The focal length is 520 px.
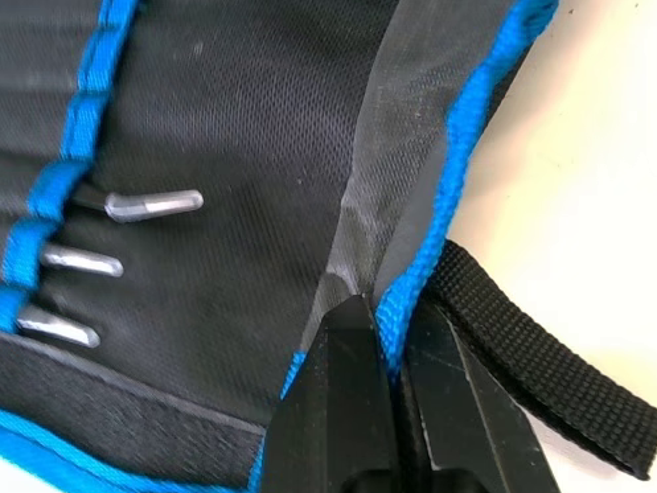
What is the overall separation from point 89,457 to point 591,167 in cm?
12.1

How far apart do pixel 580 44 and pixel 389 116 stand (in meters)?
0.041

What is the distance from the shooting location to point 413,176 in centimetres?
10.9

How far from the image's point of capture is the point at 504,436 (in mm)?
61

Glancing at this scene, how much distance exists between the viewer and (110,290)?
0.125m

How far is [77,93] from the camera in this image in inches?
5.73

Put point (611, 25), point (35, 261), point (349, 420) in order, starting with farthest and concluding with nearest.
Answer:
point (35, 261) → point (611, 25) → point (349, 420)

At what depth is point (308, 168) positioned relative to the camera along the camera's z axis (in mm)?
122

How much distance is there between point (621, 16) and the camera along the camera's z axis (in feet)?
0.349

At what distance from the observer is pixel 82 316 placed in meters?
0.125

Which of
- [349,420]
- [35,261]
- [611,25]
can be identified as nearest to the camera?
[349,420]

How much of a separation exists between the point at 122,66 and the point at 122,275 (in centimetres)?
6.1

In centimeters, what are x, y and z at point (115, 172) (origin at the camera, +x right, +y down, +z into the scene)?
(-5.6, -2.0, 13.8)

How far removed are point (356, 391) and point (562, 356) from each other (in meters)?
0.043

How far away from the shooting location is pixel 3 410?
12.5cm

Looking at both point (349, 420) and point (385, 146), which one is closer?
point (349, 420)

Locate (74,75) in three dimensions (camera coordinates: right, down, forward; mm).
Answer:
(-72, -48, 147)

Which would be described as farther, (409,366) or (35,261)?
(35,261)

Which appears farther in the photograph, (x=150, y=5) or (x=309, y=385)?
(x=150, y=5)

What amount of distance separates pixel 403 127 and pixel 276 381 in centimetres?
6.1

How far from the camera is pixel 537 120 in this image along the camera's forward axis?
10.5cm

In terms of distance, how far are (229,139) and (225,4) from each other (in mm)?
39

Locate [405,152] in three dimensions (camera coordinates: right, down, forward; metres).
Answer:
(0.016, -0.020, 0.112)
